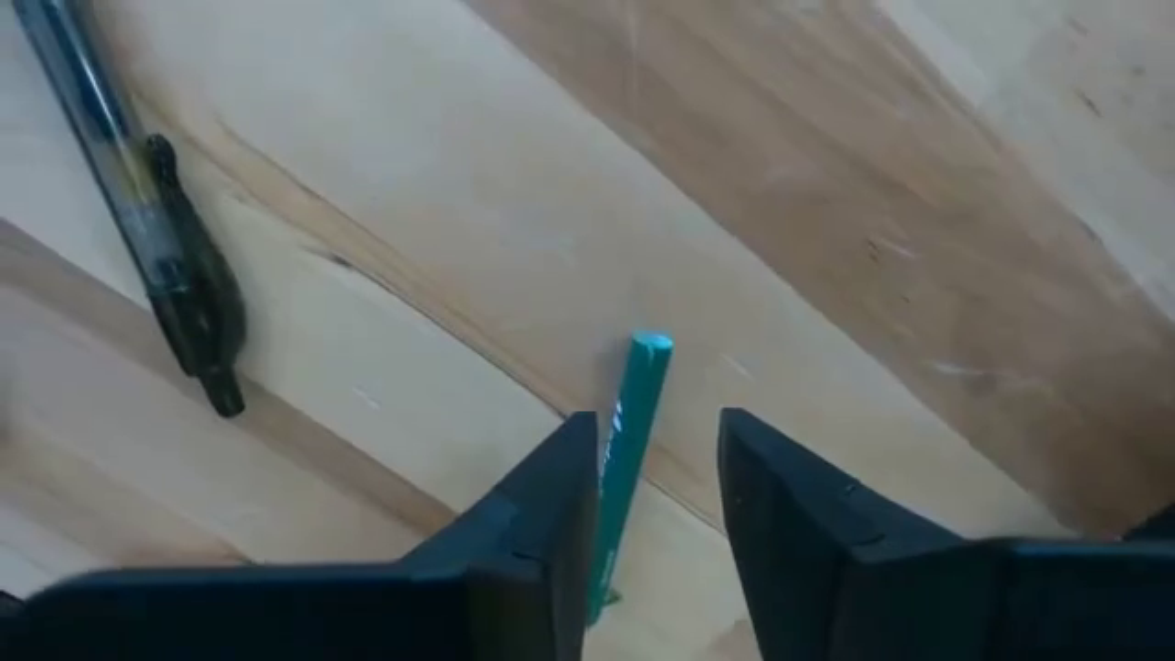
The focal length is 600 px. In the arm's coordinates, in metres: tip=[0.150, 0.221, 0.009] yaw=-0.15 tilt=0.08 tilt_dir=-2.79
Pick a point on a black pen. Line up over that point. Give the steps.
Black pen: pixel (175, 276)
Where the gripper would land: (656, 389)
Error right in the picture: about -0.093 m
Error up in the picture: about 0.026 m
Picture right, in the arm's axes = (cos(yaw), sin(yaw)) = (cos(-0.15), sin(-0.15)) = (0.989, -0.149)
Picture up, in the arm's axes = (-sin(yaw), cos(yaw)) = (0.149, 0.989)
Move = error right * picture right + error up * picture up = -0.093 * (0.989, -0.149) + 0.026 * (0.149, 0.989) = (-0.088, 0.040) m
New position = tip + move = (0.150, 0.221) + (-0.088, 0.040) = (0.062, 0.261) m
Length of the move = sqrt((-0.088)^2 + 0.040^2) = 0.097 m
Lined up to begin with (within 0.02 m)? 0.097 >= 0.02, so no
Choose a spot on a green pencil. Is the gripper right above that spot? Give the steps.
Green pencil: pixel (632, 414)
Where the gripper would land: (656, 389)
Error right in the picture: about -0.005 m
Error up in the picture: about -0.006 m
Picture right, in the arm's axes = (cos(yaw), sin(yaw)) = (cos(-0.15), sin(-0.15)) = (0.989, -0.149)
Picture up, in the arm's axes = (-sin(yaw), cos(yaw)) = (0.149, 0.989)
Move = error right * picture right + error up * picture up = -0.005 * (0.989, -0.149) + (-0.006) * (0.149, 0.989) = (-0.006, -0.005) m
New position = tip + move = (0.150, 0.221) + (-0.006, -0.005) = (0.144, 0.216) m
Length of the move = sqrt((-0.006)^2 + (-0.005)^2) = 0.008 m
Lined up (within 0.02 m)? 0.008 < 0.02, so yes
